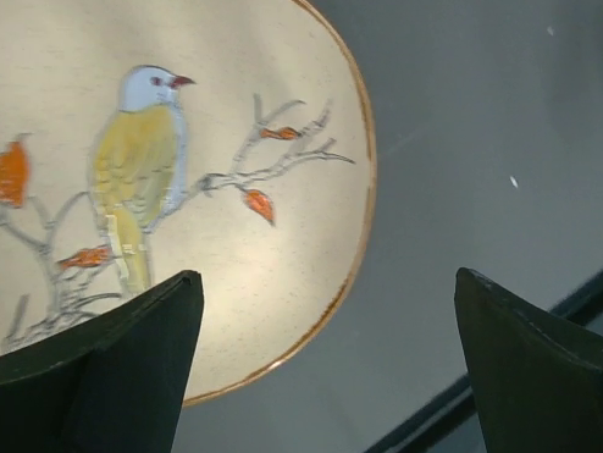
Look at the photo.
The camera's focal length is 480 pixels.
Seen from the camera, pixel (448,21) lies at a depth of 9.4 in.
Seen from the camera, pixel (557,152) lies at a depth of 11.7 in.
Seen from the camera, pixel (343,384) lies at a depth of 11.6 in.
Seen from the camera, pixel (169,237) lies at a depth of 8.7 in.
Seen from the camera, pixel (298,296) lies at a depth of 9.6 in.
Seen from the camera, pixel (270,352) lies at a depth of 9.4 in.
